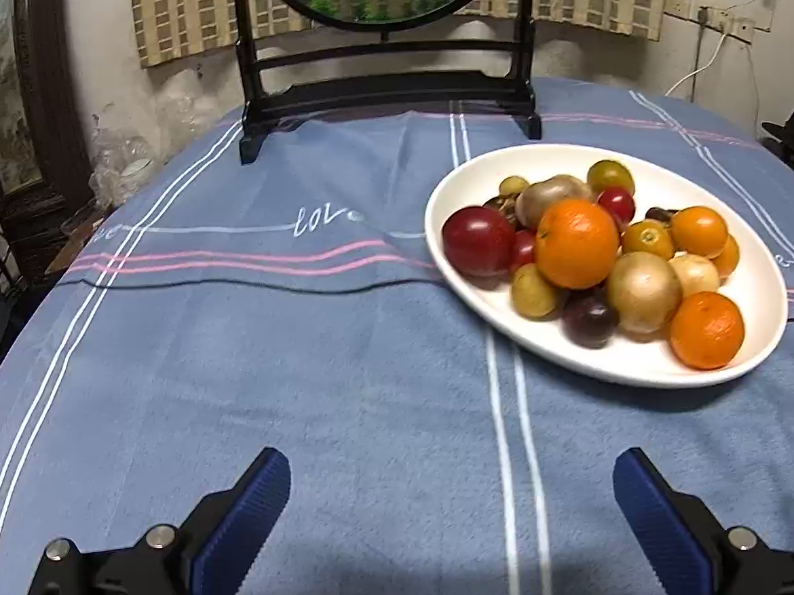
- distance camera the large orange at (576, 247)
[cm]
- 19.0 cm
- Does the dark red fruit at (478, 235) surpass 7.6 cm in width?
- Nope
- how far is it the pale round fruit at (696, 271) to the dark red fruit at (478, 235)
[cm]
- 13.2 cm
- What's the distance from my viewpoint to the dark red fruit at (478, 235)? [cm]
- 21.6 cm
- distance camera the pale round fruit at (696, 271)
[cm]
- 21.4 cm
